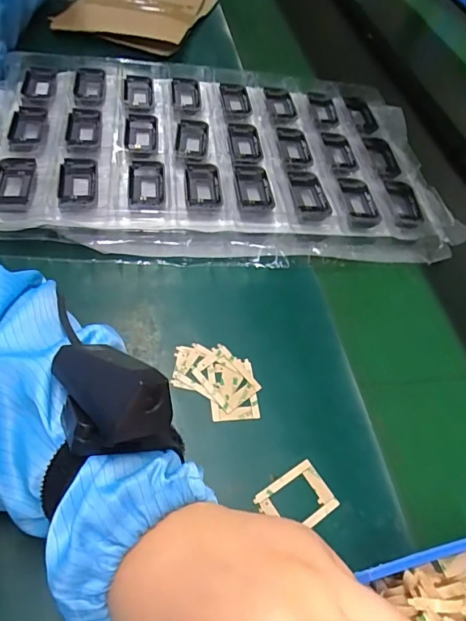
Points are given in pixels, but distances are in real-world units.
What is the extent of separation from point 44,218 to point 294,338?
26.5 cm

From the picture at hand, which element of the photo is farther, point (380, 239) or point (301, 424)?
point (380, 239)

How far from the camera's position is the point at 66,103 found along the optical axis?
0.511 meters

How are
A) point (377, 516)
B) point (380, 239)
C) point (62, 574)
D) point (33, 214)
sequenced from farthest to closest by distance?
point (380, 239) > point (33, 214) > point (377, 516) > point (62, 574)

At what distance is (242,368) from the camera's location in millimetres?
397

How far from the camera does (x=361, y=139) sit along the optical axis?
0.573 meters

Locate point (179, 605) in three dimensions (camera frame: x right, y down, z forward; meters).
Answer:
(-0.020, 0.110, 0.170)

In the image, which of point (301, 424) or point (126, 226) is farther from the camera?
point (126, 226)

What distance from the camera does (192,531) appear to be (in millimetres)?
197

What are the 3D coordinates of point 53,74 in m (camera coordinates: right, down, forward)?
(-0.234, -0.309, 0.566)

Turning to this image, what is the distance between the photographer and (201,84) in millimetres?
580

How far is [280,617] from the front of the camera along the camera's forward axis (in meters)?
0.156

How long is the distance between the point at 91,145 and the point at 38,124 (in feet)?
0.259

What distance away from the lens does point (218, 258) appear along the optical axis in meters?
0.467

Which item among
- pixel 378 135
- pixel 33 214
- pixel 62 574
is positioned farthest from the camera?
pixel 378 135

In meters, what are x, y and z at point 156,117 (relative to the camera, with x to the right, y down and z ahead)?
(-0.092, -0.233, 0.524)

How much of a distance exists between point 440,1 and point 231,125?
0.917m

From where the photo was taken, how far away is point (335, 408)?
385 millimetres

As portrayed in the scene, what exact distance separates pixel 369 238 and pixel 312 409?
0.216 m

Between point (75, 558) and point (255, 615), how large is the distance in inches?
3.07

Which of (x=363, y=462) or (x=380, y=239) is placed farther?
(x=380, y=239)

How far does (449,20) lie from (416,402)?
1028mm

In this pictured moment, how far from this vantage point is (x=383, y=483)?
1.169ft
